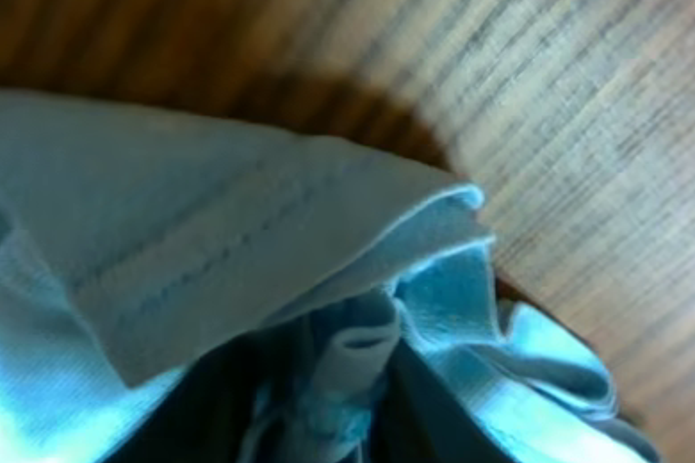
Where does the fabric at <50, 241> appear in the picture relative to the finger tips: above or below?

Above.

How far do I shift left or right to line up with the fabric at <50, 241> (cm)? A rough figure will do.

Left by 3 centimetres.

